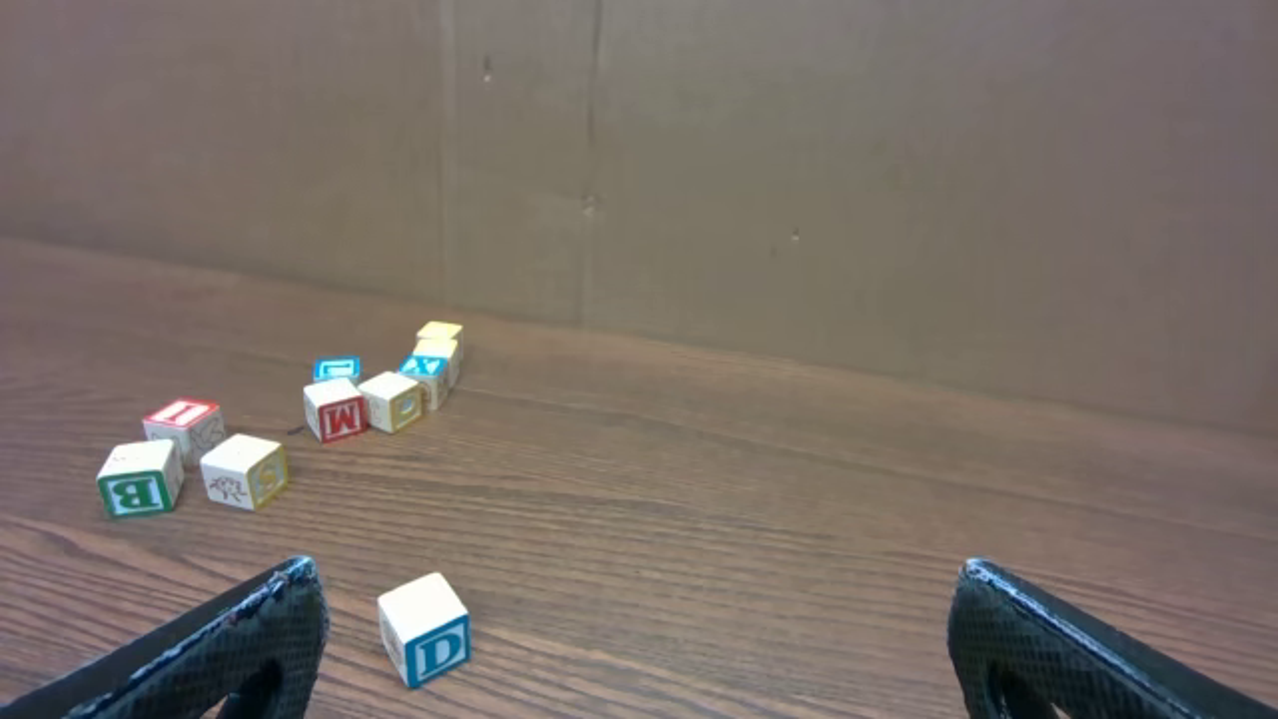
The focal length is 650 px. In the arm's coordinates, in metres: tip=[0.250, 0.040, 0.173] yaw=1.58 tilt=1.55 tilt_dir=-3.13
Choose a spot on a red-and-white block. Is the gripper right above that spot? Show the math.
Red-and-white block: at (334, 398)
Spot straight below the gripper: below the image
Gap right in the image ≈ -0.189 m
Gap up in the image ≈ 0.304 m
Image right, in the arm's axes = (cos(yaw), sin(yaw)) = (cos(1.58), sin(1.58)) = (-0.009, 1.000)
Image up, in the arm's axes = (-sin(yaw), cos(yaw)) = (-1.000, -0.009)
Move = gap right × image right + gap up × image up = -0.189 × (-0.009, 1.000) + 0.304 × (-1.000, -0.009) = (-0.302, -0.192) m
Target = tip + move = (0.250, 0.040) + (-0.302, -0.192) = (-0.052, -0.152) m
Distance to move = √((-0.302)² + (-0.192)²) = 0.358 m
Lined up (within 0.02 m)? 0.358 ≥ 0.02, so no
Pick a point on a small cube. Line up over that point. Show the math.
Small cube: at (424, 616)
Spot straight below the gripper: below the image
Gap right in the image ≈ -0.078 m
Gap up in the image ≈ 0.131 m
Image right, in the arm's axes = (cos(yaw), sin(yaw)) = (cos(1.58), sin(1.58)) = (-0.009, 1.000)
Image up, in the arm's axes = (-sin(yaw), cos(yaw)) = (-1.000, -0.009)
Move = gap right × image right + gap up × image up = -0.078 × (-0.009, 1.000) + 0.131 × (-1.000, -0.009) = (-0.130, -0.079) m
Target = tip + move = (0.250, 0.040) + (-0.130, -0.079) = (0.120, -0.039) m
Distance to move = √((-0.130)² + (-0.079)²) = 0.152 m
Lined up to begin with (within 0.02 m)? 0.152 ≥ 0.02, so no
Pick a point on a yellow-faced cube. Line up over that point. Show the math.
Yellow-faced cube: at (392, 392)
Spot straight below the gripper: below the image
Gap right in the image ≈ -0.155 m
Gap up in the image ≈ 0.317 m
Image right, in the arm's axes = (cos(yaw), sin(yaw)) = (cos(1.58), sin(1.58)) = (-0.009, 1.000)
Image up, in the arm's axes = (-sin(yaw), cos(yaw)) = (-1.000, -0.009)
Move = gap right × image right + gap up × image up = -0.155 × (-0.009, 1.000) + 0.317 × (-1.000, -0.009) = (-0.316, -0.158) m
Target = tip + move = (0.250, 0.040) + (-0.316, -0.158) = (-0.066, -0.118) m
Distance to move = √((-0.316)² + (-0.158)²) = 0.353 m
Lined up to begin with (within 0.02 m)? 0.353 ≥ 0.02, so no
